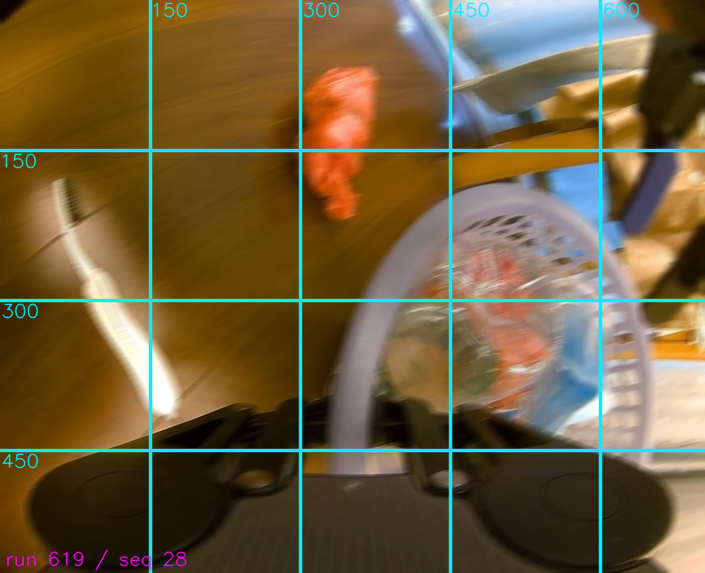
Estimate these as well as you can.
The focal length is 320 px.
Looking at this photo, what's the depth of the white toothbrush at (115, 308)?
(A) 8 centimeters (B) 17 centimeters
B
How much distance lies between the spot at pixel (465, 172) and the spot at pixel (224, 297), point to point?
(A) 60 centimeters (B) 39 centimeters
B
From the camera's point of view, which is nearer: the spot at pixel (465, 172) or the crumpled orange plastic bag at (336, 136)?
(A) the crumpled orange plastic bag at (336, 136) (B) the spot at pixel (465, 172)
A
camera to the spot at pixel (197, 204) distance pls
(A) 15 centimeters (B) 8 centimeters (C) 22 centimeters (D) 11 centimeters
C
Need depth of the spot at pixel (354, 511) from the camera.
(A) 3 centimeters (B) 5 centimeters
B
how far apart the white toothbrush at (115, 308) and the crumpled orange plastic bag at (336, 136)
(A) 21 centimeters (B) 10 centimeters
A
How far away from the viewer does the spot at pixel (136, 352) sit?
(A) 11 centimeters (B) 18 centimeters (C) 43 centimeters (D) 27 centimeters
B
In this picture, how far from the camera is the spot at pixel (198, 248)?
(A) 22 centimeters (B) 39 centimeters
A
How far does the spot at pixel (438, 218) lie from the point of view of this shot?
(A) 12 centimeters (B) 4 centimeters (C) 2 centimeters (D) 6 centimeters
A
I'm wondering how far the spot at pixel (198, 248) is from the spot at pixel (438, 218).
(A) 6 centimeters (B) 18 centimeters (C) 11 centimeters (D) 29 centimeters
B
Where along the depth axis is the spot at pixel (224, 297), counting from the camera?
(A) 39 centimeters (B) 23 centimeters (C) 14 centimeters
B
